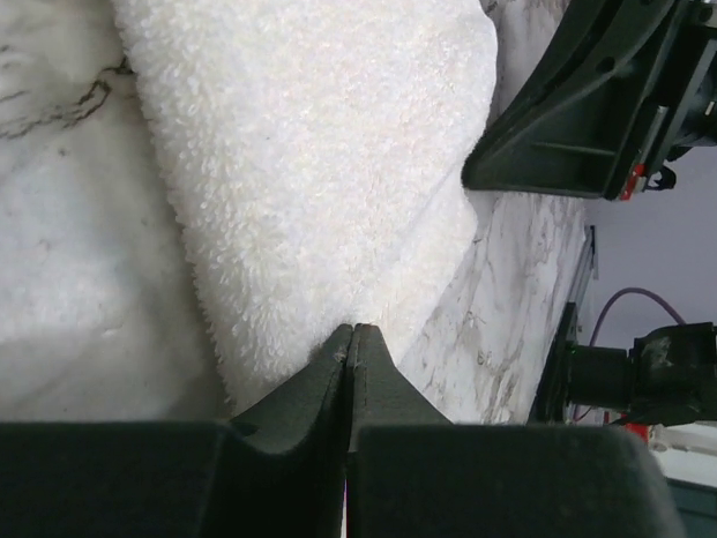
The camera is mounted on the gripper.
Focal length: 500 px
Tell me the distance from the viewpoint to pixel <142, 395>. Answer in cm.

9.8

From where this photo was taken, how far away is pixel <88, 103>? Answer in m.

0.087

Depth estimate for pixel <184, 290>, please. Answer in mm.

106

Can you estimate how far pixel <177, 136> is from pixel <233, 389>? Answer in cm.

5.5

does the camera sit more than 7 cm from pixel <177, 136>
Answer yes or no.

yes

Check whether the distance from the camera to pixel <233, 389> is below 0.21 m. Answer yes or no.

yes

